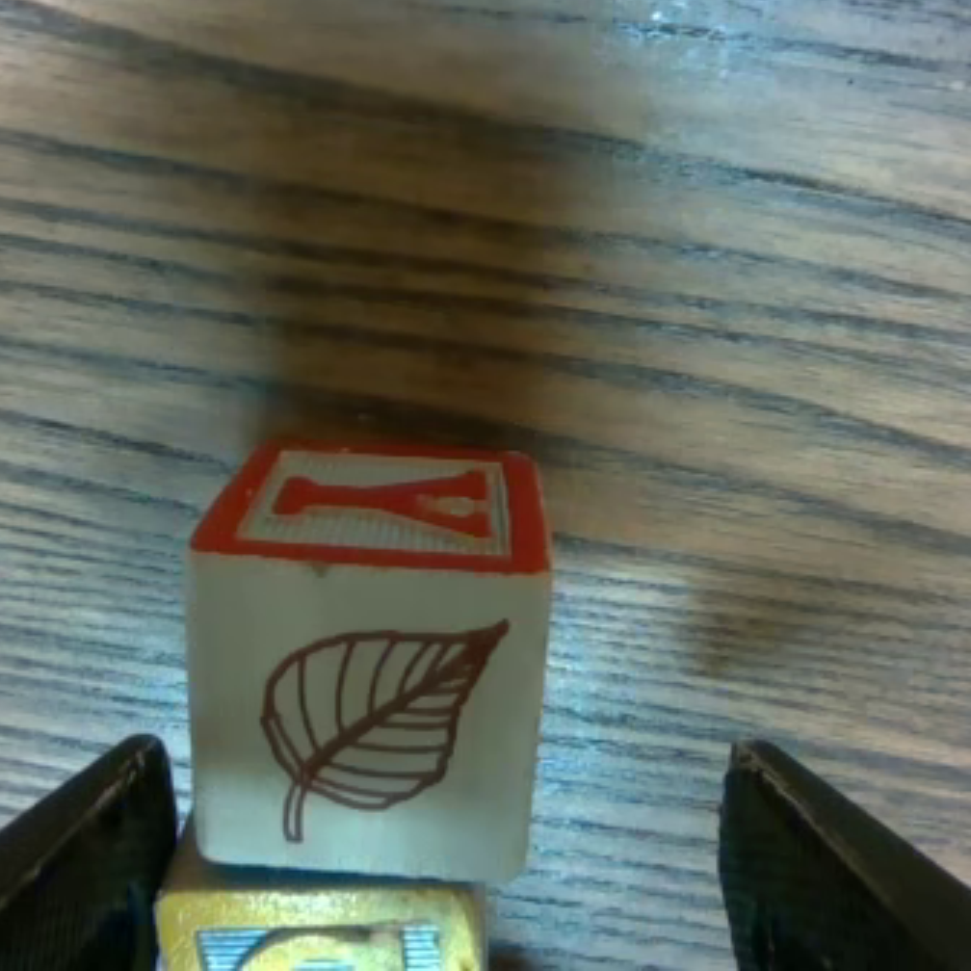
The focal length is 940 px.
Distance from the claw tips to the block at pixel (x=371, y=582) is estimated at 1.3 in.
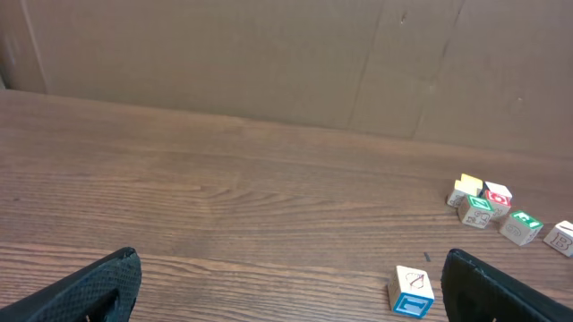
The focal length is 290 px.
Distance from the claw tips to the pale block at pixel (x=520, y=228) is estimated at 16.4 in.
